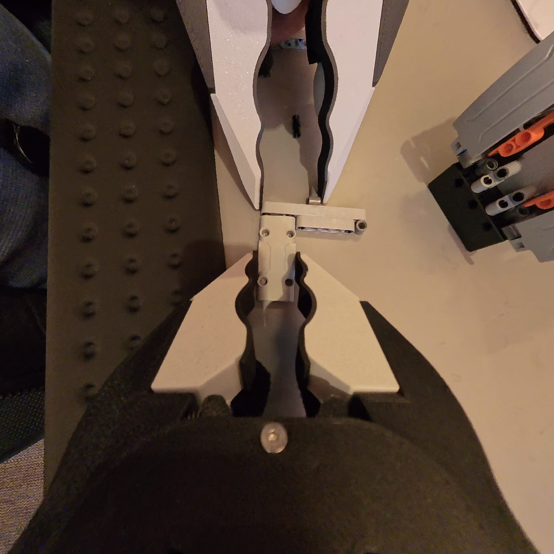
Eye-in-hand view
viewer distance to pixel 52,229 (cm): 13.3
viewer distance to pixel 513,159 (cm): 13.4
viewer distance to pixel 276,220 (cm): 15.4
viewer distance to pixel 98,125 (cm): 14.5
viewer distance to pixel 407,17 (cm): 19.5
